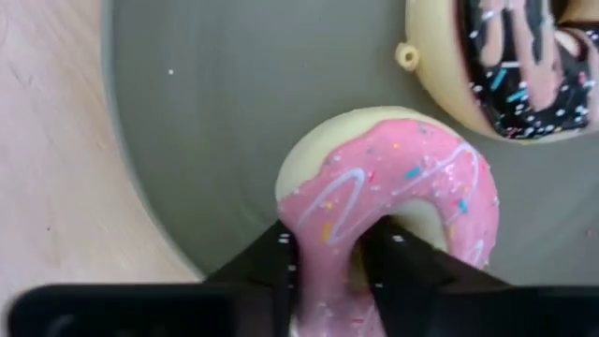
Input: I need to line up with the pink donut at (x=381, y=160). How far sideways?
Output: right 1.1 centimetres
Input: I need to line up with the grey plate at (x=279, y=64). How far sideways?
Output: left 1.8 centimetres
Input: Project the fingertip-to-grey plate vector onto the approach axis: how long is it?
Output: 1.7 centimetres
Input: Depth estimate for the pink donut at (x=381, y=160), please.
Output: 7.9 centimetres
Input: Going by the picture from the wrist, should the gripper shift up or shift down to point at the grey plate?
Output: up
